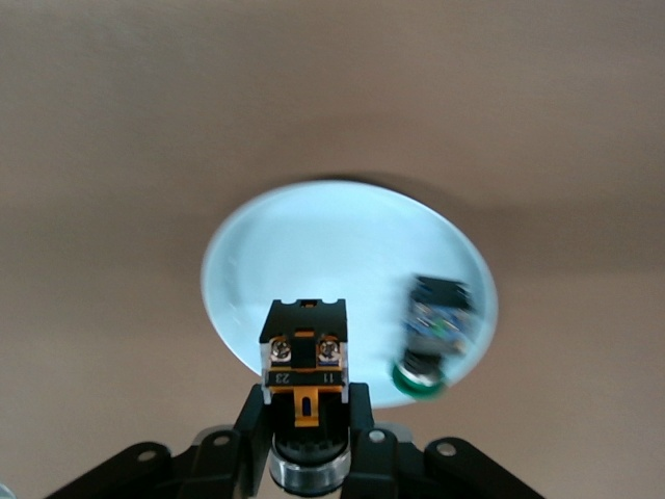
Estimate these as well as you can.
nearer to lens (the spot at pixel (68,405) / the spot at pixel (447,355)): spot at pixel (447,355)
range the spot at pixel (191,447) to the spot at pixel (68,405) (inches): 14.4
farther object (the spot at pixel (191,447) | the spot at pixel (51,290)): spot at pixel (51,290)
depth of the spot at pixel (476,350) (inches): 10.2
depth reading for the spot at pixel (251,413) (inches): 5.4
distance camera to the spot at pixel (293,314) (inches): 5.8
